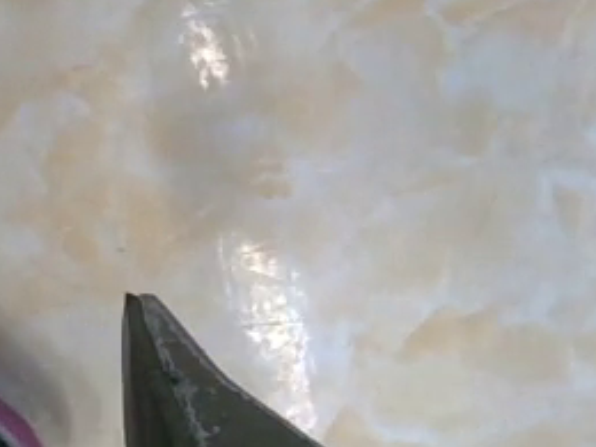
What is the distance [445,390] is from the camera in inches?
9.03

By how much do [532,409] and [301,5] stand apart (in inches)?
3.90

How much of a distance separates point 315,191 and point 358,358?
3.9 cm

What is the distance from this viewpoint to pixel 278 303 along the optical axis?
228mm

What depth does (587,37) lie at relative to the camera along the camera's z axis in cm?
20.8

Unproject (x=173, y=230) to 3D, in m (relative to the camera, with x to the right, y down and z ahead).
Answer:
(-0.029, 0.001, 0.226)

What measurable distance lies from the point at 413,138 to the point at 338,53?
0.93 inches

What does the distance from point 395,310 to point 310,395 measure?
0.092 feet

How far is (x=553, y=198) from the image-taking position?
8.53 inches

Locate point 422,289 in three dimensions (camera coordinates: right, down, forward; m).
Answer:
(0.025, 0.014, 0.224)

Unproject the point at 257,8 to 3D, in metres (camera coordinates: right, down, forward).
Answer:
(-0.009, -0.046, 0.211)

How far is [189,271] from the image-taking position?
22.8cm

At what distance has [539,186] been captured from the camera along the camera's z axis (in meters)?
0.216

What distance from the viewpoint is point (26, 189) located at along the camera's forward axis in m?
0.226

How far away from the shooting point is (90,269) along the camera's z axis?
230 mm

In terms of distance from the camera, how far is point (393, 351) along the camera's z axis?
0.749ft
